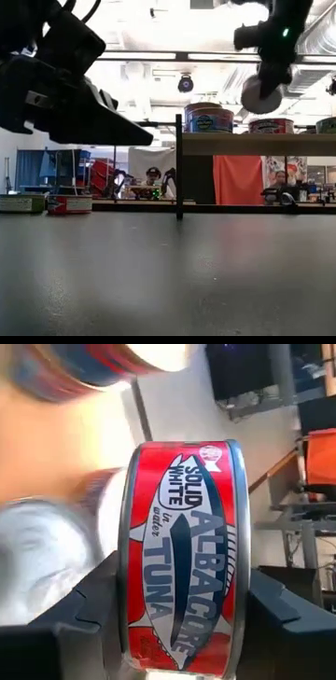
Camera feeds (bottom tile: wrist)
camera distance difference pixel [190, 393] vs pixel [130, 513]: 86.3 in
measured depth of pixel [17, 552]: 6.3 in
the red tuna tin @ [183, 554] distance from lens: 3.0 in
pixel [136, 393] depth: 70.3 in
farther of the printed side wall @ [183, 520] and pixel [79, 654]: The printed side wall @ [183, 520]
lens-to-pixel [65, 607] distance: 2.5 in
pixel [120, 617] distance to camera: 3.1 in
